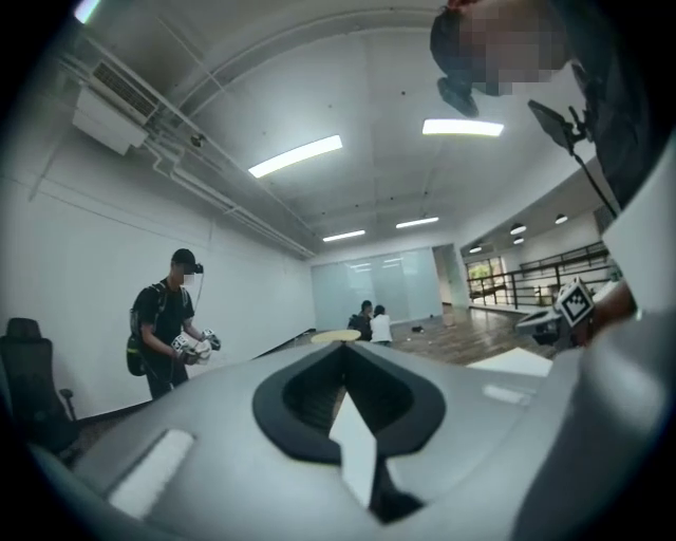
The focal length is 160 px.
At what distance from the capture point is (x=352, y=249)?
5.140 m

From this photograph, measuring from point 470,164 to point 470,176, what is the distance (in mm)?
494

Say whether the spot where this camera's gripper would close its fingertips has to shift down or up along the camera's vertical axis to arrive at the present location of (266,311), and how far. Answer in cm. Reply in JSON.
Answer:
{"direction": "down", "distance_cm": 90.4}

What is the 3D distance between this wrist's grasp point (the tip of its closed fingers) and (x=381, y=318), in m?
2.563

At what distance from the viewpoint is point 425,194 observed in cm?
394.1

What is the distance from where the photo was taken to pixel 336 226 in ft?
16.688

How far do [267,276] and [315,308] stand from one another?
2.211 meters

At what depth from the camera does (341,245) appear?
5233 millimetres

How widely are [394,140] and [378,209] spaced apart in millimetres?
2040

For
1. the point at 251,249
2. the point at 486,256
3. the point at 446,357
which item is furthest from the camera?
the point at 486,256

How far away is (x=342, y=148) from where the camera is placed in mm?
2353

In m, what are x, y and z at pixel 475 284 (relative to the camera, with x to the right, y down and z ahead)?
(4.536, 0.614, 4.291)

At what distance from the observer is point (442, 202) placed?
4.116 m

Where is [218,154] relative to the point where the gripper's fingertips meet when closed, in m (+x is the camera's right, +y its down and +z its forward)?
(-1.802, -1.725, 1.655)

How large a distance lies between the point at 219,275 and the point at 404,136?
12.527 feet

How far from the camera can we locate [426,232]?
15.430 feet

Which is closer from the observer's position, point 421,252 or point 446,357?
point 446,357

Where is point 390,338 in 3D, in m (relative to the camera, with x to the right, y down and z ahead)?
(0.795, 1.105, 2.244)

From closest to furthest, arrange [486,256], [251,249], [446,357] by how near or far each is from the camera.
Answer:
[446,357], [251,249], [486,256]

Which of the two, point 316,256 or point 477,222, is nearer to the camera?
point 477,222

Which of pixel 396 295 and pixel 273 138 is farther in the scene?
pixel 396 295

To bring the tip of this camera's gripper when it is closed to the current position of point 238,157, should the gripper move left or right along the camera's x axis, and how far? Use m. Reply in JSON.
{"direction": "left", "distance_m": 1.632}

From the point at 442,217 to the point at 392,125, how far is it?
3.784m

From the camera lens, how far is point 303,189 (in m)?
3.248

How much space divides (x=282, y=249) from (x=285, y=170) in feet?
6.799

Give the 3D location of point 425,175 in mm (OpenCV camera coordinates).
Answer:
(2050, -2129, 3200)

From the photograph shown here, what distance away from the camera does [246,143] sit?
1846 millimetres
